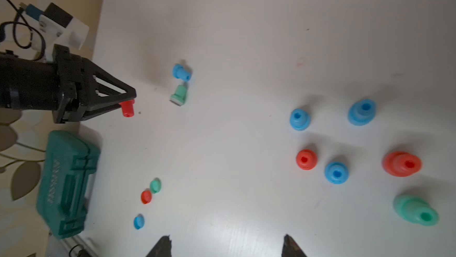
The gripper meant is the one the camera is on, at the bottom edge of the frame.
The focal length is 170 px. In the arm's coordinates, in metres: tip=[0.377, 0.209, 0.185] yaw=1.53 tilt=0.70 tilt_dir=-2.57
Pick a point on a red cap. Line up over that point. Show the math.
Red cap: pixel (306, 160)
Spot straight below the gripper: (280, 197)
Error right in the picture: about 0.036 m
Error up in the picture: about 0.050 m
Picture right, in the arm's axes = (cos(yaw), sin(yaw)) = (cos(1.53), sin(1.53)) = (0.041, 0.999)
Picture up, in the arm's axes = (-sin(yaw), cos(yaw)) = (-0.999, 0.041)
Move = error right * picture right + error up * picture up = 0.036 * (0.041, 0.999) + 0.050 * (-0.999, 0.041) = (-0.048, 0.038) m
Target = tip + move = (0.377, 0.209) + (-0.048, 0.038) = (0.329, 0.247) m
Length of the move = sqrt((-0.048)^2 + 0.038^2) = 0.061 m
Lined up before moving (within 0.02 m)? 0.061 >= 0.02, so no
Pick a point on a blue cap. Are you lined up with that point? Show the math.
Blue cap: pixel (335, 170)
Spot straight below the gripper: (280, 197)
Error right in the picture: about 0.068 m
Error up in the picture: about 0.037 m
Picture right, in the arm's axes = (cos(yaw), sin(yaw)) = (cos(1.53), sin(1.53)) = (0.041, 0.999)
Picture up, in the arm's axes = (-sin(yaw), cos(yaw)) = (-0.999, 0.041)
Move = error right * picture right + error up * picture up = 0.068 * (0.041, 0.999) + 0.037 * (-0.999, 0.041) = (-0.034, 0.069) m
Target = tip + move = (0.377, 0.209) + (-0.034, 0.069) = (0.343, 0.278) m
Length of the move = sqrt((-0.034)^2 + 0.069^2) = 0.077 m
Lined up (within 0.02 m)? 0.077 >= 0.02, so no
